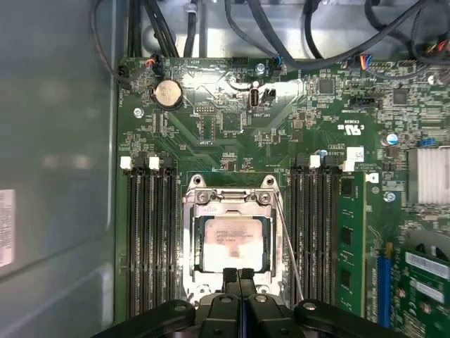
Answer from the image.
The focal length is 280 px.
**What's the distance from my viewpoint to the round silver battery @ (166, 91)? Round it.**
The camera is 21 centimetres from the round silver battery @ (166, 91).

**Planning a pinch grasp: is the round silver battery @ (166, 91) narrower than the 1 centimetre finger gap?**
no

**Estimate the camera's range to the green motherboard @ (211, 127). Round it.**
Close to 22 centimetres.

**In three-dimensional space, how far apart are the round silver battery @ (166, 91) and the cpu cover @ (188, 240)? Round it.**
roughly 11 centimetres

